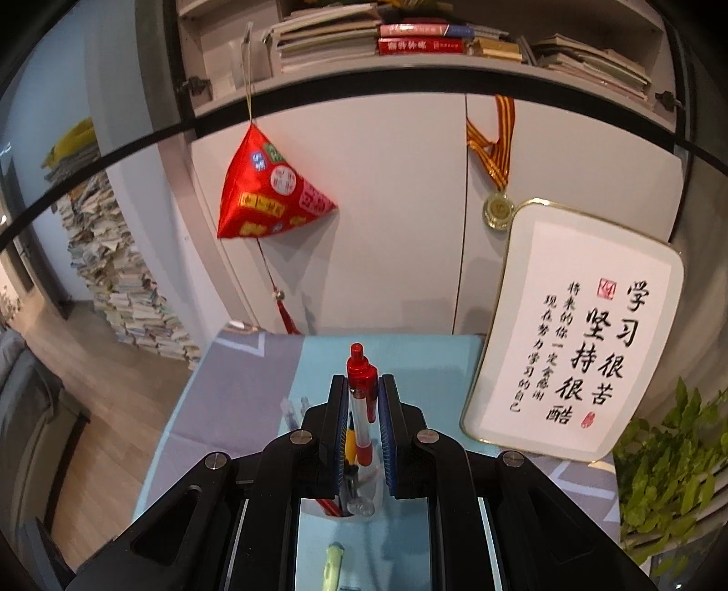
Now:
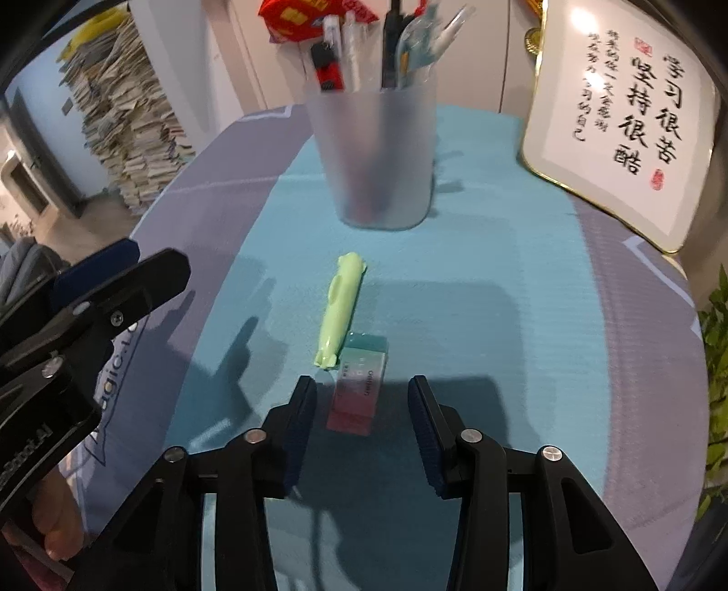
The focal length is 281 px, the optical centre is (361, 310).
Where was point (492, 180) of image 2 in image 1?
hidden
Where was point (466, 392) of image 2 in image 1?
out of view
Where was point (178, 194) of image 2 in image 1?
[184, 443]
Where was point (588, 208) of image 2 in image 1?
hidden
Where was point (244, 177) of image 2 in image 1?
[239, 447]
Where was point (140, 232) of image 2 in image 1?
[160, 472]
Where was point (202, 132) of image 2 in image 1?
[181, 302]
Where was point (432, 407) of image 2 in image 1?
on the gripper
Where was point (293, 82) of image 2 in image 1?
[261, 266]
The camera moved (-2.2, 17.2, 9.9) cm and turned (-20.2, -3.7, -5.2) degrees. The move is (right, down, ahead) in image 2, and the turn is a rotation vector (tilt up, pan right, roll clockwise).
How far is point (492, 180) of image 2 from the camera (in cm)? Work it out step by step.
Same point in image 1: hidden, so can't triangulate
Estimated depth ≈ 19.3 cm
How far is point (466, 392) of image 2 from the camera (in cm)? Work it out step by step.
Same point in image 1: out of view, so can't triangulate
Estimated depth ≈ 12.5 cm
